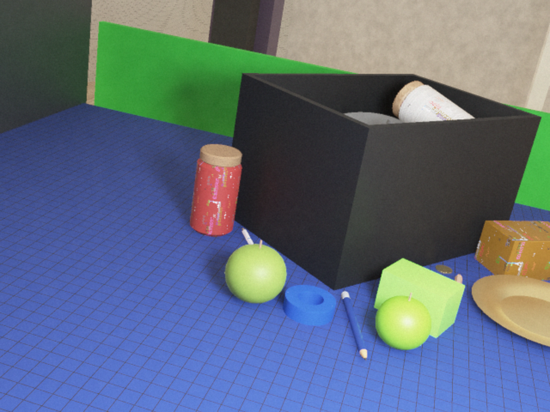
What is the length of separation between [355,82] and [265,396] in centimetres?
61.4

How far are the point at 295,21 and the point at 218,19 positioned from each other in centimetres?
253.6

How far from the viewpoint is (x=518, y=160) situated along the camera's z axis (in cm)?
103.4

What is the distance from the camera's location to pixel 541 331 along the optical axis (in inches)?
33.53

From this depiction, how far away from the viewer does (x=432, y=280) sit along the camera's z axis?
825mm

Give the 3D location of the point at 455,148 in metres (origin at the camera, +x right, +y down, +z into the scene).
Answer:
(0.246, -0.079, 0.917)

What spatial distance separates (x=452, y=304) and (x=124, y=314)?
385mm

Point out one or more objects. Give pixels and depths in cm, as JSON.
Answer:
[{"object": "pen", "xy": [354, 325], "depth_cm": 78.3}, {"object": "box", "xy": [516, 248], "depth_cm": 96.2}]

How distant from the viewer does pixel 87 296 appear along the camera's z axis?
76.7 centimetres

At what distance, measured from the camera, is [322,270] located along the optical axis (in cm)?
88.6

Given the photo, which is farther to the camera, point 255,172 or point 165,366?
point 255,172

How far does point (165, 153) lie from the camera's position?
49.95 inches

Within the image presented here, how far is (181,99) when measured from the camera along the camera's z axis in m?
1.52

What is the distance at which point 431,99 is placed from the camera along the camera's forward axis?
1.01m

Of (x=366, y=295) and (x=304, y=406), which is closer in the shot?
(x=304, y=406)

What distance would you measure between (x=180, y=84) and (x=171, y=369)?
0.96 metres

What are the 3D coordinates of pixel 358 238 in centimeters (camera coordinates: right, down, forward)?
(10.7, 4.1, 86.2)

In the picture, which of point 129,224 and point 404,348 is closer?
point 404,348
